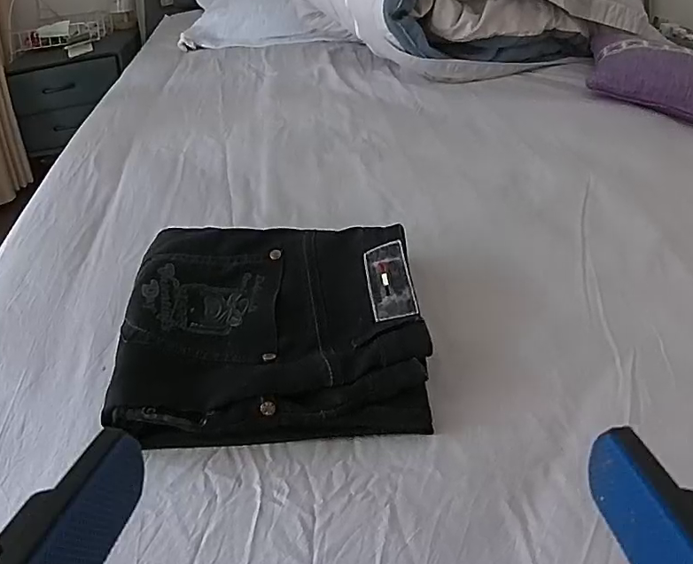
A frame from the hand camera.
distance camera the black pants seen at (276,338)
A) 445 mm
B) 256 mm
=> A
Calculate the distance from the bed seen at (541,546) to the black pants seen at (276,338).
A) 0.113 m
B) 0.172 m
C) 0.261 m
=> C
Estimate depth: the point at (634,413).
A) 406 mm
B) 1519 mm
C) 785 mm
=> A
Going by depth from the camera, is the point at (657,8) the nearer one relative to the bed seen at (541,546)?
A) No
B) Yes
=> A
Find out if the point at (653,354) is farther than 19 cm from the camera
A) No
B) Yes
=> B
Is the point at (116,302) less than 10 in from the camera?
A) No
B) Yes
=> A
